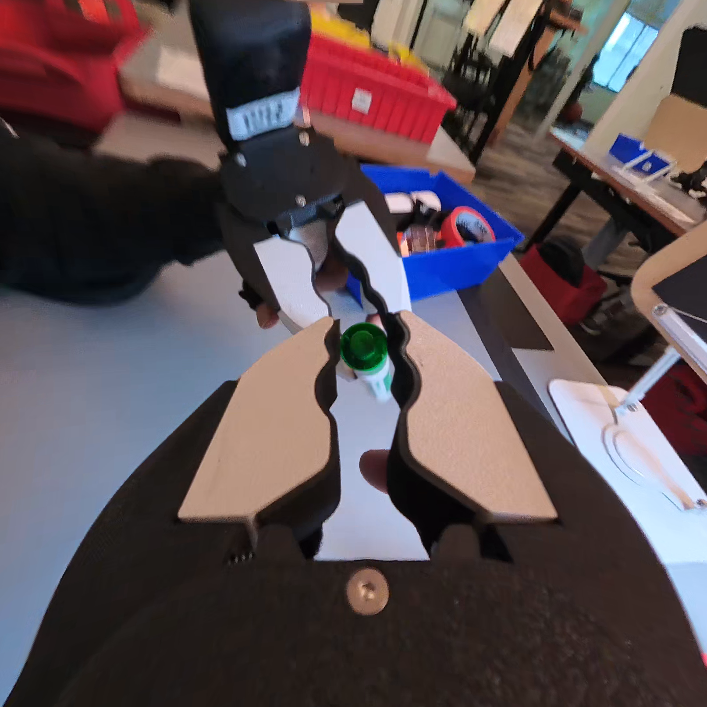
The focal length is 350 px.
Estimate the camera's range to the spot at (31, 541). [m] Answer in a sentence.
The spot at (31, 541) has a depth from the camera of 0.244 metres.

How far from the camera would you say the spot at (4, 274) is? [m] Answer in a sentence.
Along the camera's viewing axis, the spot at (4, 274) is 0.314 metres out.

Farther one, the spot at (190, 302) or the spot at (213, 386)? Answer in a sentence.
When the spot at (190, 302) and the spot at (213, 386) are compared by camera distance, the farther is the spot at (190, 302).

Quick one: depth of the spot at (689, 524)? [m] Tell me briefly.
The spot at (689, 524) is at a depth of 0.389 metres.

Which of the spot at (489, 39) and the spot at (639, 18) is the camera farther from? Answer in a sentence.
Ranking the spot at (489, 39) and the spot at (639, 18) by depth, the farther comes out as the spot at (639, 18).

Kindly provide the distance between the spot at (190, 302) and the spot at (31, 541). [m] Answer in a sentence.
A string stretched from the spot at (190, 302) to the spot at (31, 541) would measure 0.246 metres.

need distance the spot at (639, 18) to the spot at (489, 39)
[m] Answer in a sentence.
Measured point to point, the spot at (639, 18) and the spot at (489, 39) are 3.479 metres apart.

